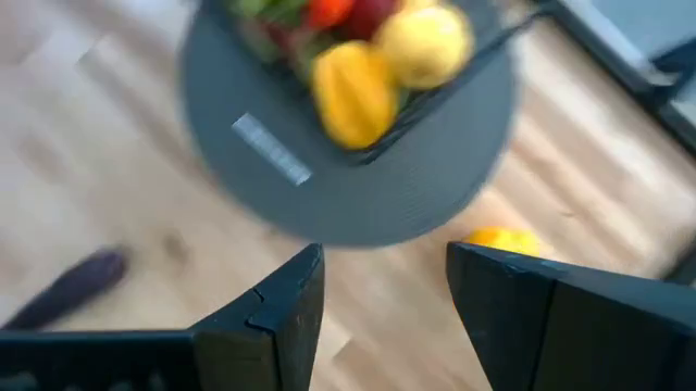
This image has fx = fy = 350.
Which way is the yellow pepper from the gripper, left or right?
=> right
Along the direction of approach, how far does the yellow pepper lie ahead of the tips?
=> roughly 7.6 inches
